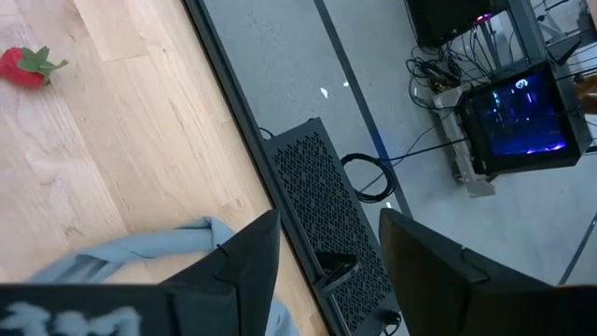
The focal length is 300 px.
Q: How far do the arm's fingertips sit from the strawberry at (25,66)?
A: Estimated at 31.5 cm.
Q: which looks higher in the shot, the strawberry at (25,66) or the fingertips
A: In the shot, the strawberry at (25,66) appears higher than the fingertips.
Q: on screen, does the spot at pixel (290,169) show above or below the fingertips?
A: The spot at pixel (290,169) appears above the fingertips in the photo.
